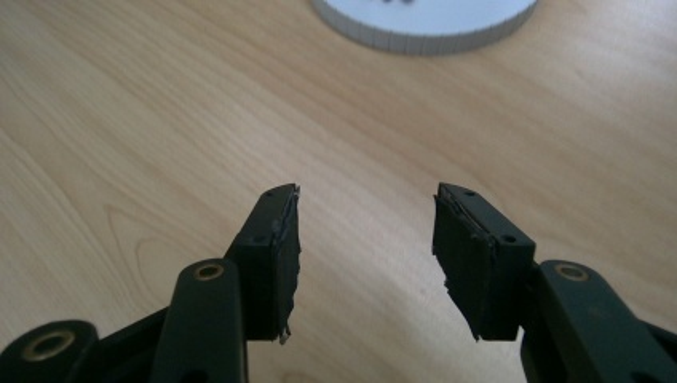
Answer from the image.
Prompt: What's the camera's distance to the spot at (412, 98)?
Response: 202 millimetres

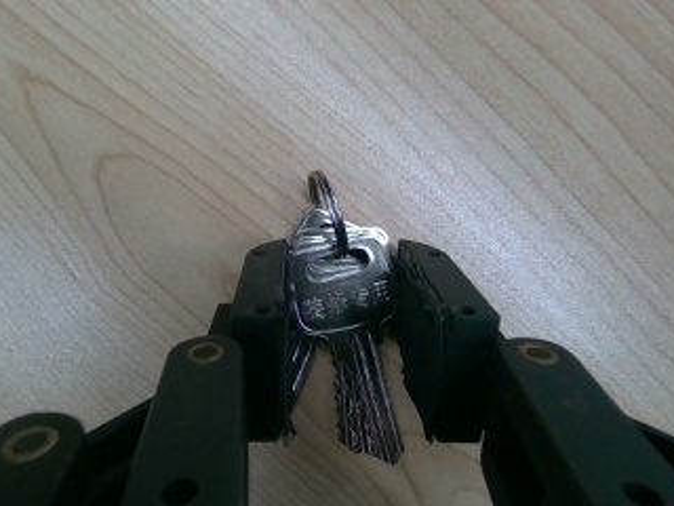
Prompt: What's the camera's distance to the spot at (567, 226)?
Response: 115 millimetres

